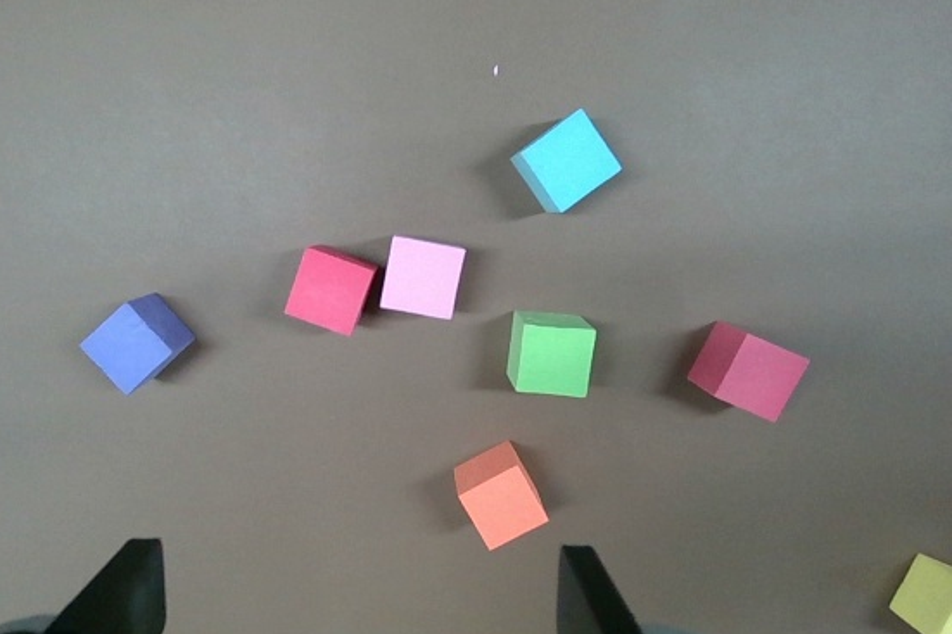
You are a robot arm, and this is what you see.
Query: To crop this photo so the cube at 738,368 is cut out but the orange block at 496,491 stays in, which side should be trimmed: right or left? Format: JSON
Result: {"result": "right"}
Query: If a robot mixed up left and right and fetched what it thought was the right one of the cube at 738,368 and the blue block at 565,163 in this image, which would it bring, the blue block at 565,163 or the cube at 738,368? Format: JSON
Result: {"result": "the blue block"}
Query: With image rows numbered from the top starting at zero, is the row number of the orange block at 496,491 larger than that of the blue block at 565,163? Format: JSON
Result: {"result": "yes"}
